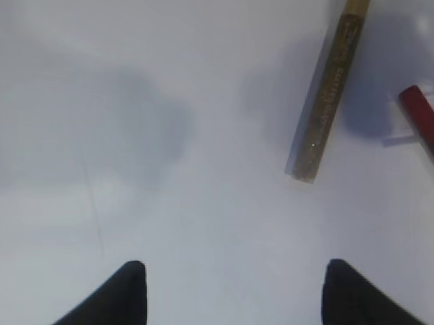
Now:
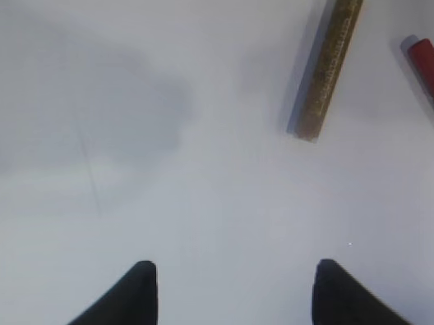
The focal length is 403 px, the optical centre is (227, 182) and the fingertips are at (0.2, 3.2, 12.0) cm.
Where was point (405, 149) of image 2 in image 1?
[400, 192]
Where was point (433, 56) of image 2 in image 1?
[423, 102]
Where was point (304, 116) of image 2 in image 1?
[301, 159]
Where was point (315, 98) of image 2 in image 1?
[311, 142]
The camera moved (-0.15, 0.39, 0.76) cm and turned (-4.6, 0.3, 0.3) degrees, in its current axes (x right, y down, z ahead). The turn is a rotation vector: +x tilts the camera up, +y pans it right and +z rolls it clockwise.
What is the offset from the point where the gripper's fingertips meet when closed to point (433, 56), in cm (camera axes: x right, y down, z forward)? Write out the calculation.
Same point in image 1: (423, 102)
Lens distortion: small
Corrected for the turn = (423, 102) rotated by (4.6, -0.3, -0.3) degrees = (424, 67)
Shift in y = 67 - 56 = 11 px
Pixels from centre = 67 - 182 = -115 px
Depth = (focal length * move down - pixels from centre * move ahead) / shift = (403 * 0.39 - (-115) * 0.76) / 11 = (157.17 - (-87.4)) / 11 = 244.57 / 11 = 22.2 cm
Right of the camera ~ 11.2 cm
Down from the camera ~ -6.9 cm
From the fingertips = (right, down, depth) - fingertips = (11.2, -6.9, 22.2) - (0.2, 3.2, 12.0) = (11.0, -10.1, 10.2) cm
Would closing now pinch that exact spot? no
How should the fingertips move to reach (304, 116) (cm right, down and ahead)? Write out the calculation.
Same point in image 1: (301, 159)
Lens distortion: small, but the point shifts too little to triangulate reliably
Depth ~ 22.7 cm
Right of the camera = (x - centre x) * depth / focal length = (304 - 227) * 22.7 / 403 = 4.3 cm
Down from the camera = (y - centre y) * depth / focal length = (116 - 182) * 22.7 / 403 = -3.7 cm
From the fingertips = (right, down, depth) - fingertips = (4.3, -3.7, 22.7) - (0.2, 3.2, 12.0) = (4.1, -6.9, 10.7) cm
Would closing now pinch that exact spot? no
